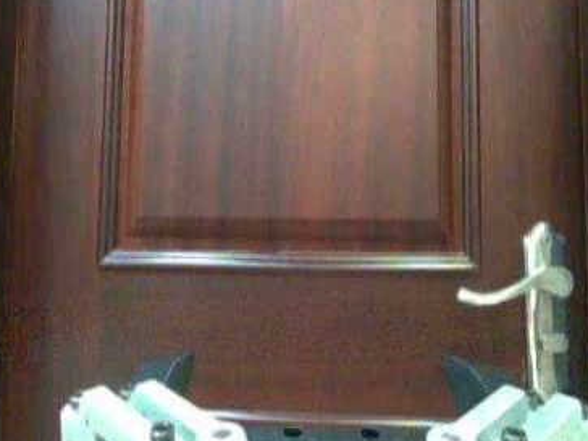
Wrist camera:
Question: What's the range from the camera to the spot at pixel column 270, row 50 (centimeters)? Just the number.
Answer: 62.1

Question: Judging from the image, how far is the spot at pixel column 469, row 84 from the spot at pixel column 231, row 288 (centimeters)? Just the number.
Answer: 32.3

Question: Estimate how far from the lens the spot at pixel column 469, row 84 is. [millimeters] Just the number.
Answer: 594

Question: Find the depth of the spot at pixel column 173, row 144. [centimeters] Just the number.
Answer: 62.7

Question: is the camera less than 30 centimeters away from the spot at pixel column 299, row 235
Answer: No.

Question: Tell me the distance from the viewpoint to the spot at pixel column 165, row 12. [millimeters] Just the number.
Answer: 635

